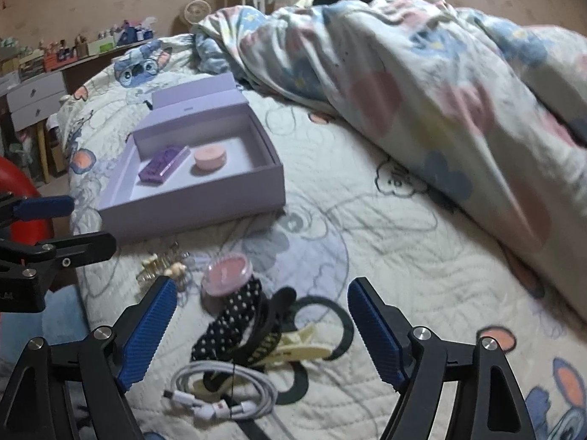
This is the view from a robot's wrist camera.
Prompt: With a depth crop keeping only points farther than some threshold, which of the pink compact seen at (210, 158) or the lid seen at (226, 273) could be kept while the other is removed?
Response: the pink compact

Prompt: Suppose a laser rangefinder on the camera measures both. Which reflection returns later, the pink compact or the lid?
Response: the pink compact

